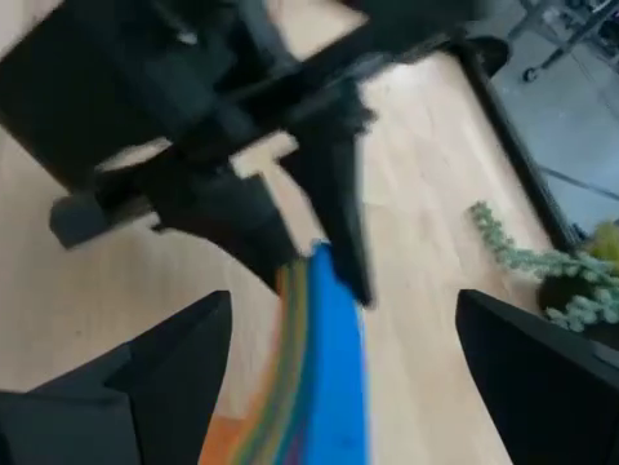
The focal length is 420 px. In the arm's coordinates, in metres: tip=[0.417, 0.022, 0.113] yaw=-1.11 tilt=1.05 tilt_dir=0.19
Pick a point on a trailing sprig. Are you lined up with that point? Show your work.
Trailing sprig: at (608, 305)
Spot straight below the gripper: (283, 354)
Error right in the image ~ 0.265 m
Error up in the image ~ 0.087 m
Image right, in the arm's axes = (cos(yaw), sin(yaw)) = (cos(-1.11), sin(-1.11)) = (0.445, -0.896)
Image up, in the arm's axes = (-sin(yaw), cos(yaw)) = (0.896, 0.445)
Move = error right * image right + error up * image up = 0.265 * (0.445, -0.896) + 0.087 * (0.896, 0.445) = (0.196, -0.199) m
Target = tip + move = (0.417, 0.022) + (0.196, -0.199) = (0.613, -0.177) m
Distance to move = sqrt(0.196**2 + (-0.199)**2) = 0.279 m
Lined up (within 0.02 m)? 0.279 >= 0.02, so no
